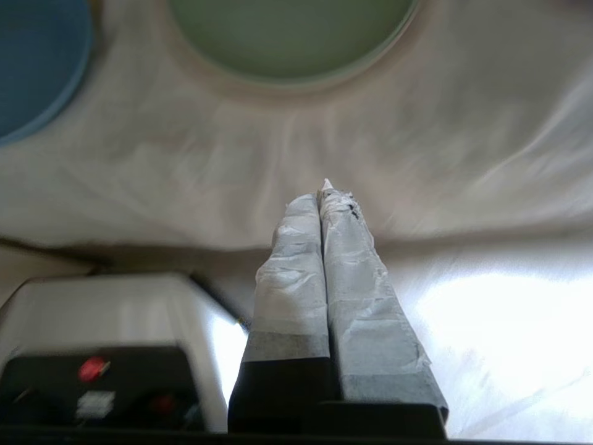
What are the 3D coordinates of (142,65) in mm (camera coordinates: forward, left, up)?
(323, 126, 129)

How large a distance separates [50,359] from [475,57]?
2.005 feet

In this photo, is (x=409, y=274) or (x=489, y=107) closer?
(x=489, y=107)

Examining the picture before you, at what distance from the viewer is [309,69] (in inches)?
11.39

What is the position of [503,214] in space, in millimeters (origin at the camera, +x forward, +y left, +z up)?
(414, -214, 9)

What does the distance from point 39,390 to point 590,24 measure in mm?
706

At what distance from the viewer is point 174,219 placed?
0.381 m

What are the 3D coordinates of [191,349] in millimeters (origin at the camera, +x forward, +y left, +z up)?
(511, 135, -164)

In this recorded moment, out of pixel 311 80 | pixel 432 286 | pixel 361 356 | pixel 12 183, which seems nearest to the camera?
pixel 361 356

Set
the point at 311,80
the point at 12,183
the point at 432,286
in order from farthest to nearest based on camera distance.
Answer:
1. the point at 432,286
2. the point at 12,183
3. the point at 311,80

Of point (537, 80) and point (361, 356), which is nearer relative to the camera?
point (361, 356)

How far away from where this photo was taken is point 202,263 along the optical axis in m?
0.534

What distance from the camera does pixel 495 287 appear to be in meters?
0.699

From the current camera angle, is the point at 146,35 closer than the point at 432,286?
Yes

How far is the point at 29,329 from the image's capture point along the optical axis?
21.56 inches

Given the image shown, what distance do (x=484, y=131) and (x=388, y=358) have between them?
0.280 meters

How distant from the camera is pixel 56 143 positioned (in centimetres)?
32.3

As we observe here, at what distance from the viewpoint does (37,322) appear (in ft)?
1.800

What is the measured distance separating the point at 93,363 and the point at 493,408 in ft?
2.053

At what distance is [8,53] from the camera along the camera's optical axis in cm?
34.3

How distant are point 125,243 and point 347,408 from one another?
1.484 feet

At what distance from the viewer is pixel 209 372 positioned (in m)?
0.498

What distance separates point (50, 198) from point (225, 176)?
0.545ft
